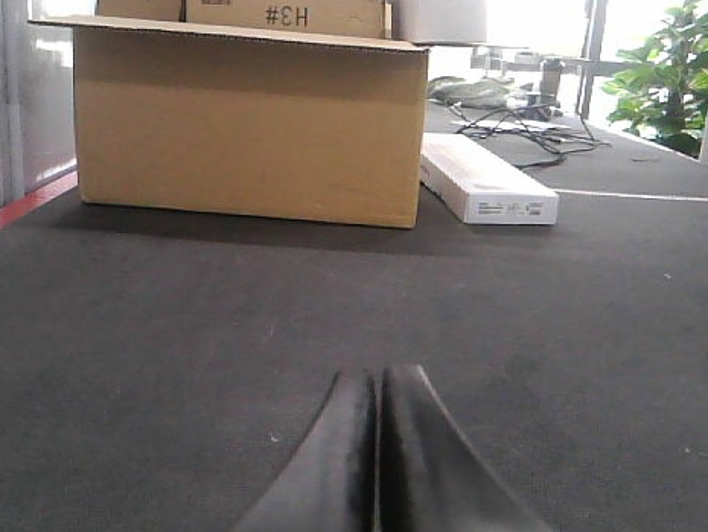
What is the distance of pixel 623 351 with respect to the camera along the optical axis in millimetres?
658

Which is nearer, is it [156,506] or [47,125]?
[156,506]

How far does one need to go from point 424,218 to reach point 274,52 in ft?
1.026

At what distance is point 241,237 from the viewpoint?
921 mm

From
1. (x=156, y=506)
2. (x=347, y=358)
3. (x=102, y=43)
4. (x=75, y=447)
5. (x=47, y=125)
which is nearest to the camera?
(x=156, y=506)

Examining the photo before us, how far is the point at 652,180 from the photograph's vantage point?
147.3 cm

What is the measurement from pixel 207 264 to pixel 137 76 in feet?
0.944

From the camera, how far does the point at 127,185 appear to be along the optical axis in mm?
998

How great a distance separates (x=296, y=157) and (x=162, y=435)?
54.7 cm

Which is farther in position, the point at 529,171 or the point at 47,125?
the point at 529,171

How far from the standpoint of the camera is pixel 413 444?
0.092 m

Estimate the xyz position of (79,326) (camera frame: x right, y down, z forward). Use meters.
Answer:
(-0.227, 0.050, 0.641)

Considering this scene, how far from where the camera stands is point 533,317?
72.0 centimetres

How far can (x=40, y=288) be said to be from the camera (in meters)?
0.718

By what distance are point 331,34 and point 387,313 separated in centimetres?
40.8

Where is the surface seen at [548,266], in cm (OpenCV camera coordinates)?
(23.2, 0.0, 88.8)

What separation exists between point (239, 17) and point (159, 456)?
64.1cm

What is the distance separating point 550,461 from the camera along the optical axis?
48.2 centimetres

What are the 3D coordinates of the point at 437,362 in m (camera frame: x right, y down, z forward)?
(0.068, 0.078, 0.612)

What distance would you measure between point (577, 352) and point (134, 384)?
363 mm

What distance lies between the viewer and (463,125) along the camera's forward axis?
6.989 feet

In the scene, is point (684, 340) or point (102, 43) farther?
point (102, 43)

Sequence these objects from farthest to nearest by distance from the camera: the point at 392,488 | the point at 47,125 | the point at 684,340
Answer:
the point at 47,125 > the point at 684,340 > the point at 392,488
